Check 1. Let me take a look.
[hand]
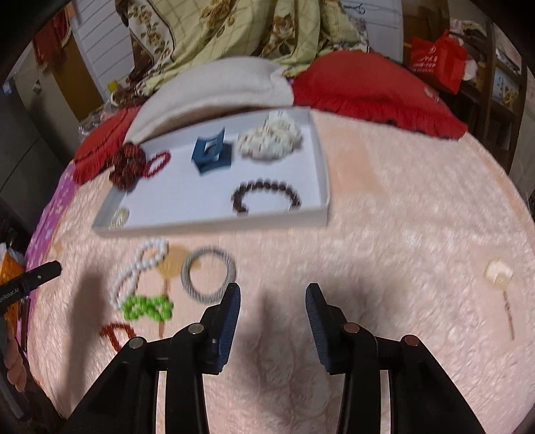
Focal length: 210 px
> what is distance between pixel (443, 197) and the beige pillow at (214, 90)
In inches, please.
16.1 in
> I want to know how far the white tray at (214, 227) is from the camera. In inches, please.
8.0 in
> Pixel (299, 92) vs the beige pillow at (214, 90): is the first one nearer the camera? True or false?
false
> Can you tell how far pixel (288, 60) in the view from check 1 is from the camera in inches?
24.8 in
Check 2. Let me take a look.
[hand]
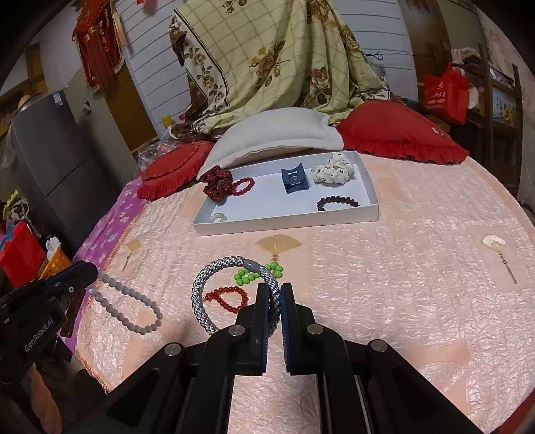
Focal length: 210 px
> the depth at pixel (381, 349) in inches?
2.5 in
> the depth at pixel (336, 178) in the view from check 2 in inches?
14.7 in
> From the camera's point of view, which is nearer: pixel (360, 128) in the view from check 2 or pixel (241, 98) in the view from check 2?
pixel (360, 128) in the view from check 2
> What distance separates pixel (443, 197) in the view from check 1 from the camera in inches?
7.4 in
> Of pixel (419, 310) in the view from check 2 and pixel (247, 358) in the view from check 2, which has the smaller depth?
pixel (247, 358) in the view from check 2
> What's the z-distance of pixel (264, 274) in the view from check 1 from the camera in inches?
7.2 in
